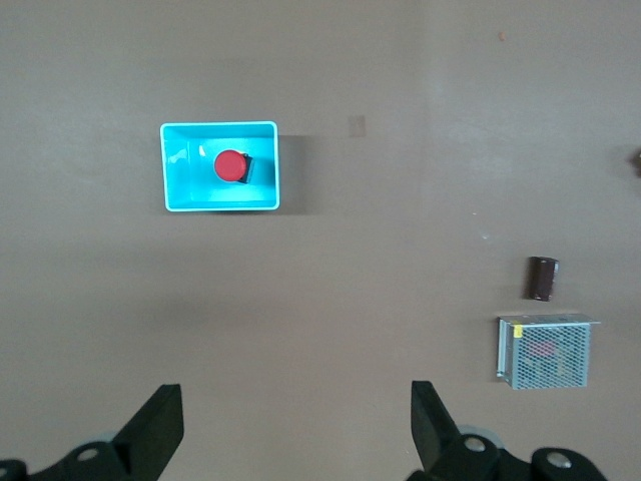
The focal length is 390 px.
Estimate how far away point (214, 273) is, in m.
0.571
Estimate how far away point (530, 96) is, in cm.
53.5
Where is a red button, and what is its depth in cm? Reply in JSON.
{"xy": [230, 165], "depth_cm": 47.2}
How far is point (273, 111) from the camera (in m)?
0.538
